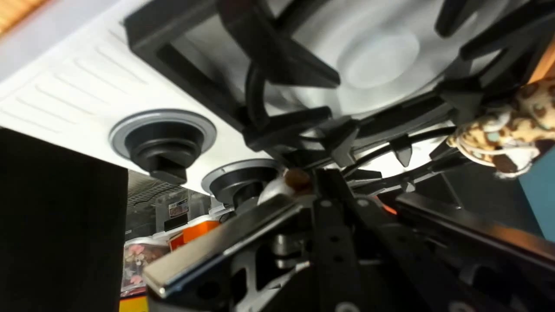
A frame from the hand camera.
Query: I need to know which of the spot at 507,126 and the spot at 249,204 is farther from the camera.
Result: spot at 249,204
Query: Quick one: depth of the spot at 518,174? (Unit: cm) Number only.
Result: 17
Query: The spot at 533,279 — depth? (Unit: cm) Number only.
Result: 9
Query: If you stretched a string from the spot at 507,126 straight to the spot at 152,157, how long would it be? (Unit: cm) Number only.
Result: 18
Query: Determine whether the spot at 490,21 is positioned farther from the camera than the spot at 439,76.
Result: No
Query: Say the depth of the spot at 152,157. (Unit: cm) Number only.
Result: 14
